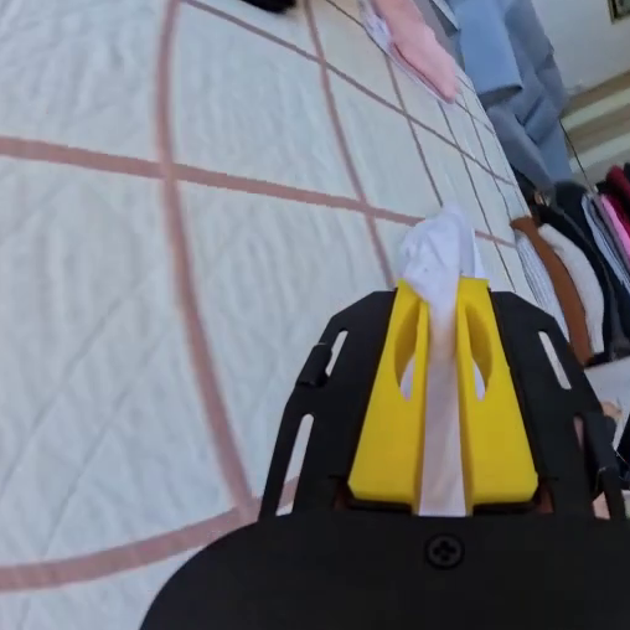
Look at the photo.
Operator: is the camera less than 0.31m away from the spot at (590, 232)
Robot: no
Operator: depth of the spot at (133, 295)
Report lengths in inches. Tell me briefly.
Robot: Along the camera's viewing axis, the spot at (133, 295) is 6.7in out.
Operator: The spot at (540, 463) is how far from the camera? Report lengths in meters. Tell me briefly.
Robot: The spot at (540, 463) is at a depth of 0.057m.
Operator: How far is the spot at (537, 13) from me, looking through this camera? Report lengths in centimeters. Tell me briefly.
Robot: Measured from the camera, the spot at (537, 13) is 156.0cm away.
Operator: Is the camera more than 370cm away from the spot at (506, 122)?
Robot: no
